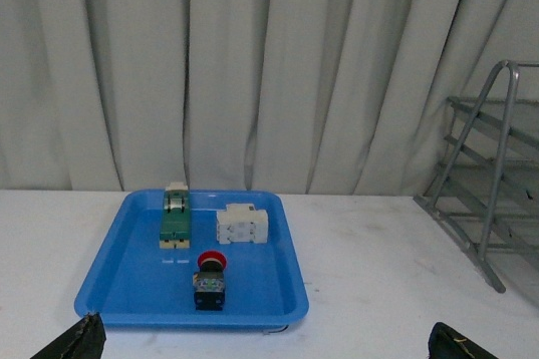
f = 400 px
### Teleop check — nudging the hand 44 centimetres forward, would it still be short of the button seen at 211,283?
no

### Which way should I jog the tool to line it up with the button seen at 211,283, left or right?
left

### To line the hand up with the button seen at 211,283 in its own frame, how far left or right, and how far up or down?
left 2.3 centimetres / down 22.3 centimetres

